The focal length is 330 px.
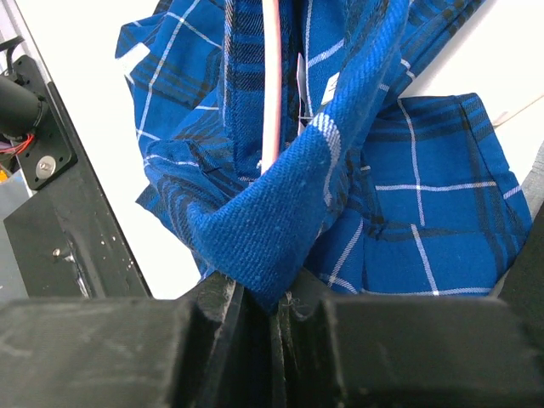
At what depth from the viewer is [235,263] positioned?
0.09m

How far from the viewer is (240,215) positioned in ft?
0.28

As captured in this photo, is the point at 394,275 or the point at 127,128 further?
the point at 127,128

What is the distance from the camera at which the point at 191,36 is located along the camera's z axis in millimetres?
315

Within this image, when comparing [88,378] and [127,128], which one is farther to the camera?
[127,128]

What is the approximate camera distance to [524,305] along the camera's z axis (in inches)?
8.40

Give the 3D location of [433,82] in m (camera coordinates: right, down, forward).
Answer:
(0.145, -0.109, 0.285)

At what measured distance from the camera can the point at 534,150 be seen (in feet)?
0.83

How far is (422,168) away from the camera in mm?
262

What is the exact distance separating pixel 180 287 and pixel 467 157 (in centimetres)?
27.5

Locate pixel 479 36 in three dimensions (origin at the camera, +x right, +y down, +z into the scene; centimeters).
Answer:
(18.3, -14.7, 28.0)

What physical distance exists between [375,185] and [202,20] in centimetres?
22.3

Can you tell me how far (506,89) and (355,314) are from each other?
0.31 m

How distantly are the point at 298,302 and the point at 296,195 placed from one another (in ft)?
0.10

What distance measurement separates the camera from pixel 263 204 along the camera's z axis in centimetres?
8.7

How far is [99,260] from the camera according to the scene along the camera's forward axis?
35.6cm

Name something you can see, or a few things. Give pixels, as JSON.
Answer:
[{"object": "hanger", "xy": [271, 93]}]

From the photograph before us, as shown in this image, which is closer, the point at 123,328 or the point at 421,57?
the point at 123,328
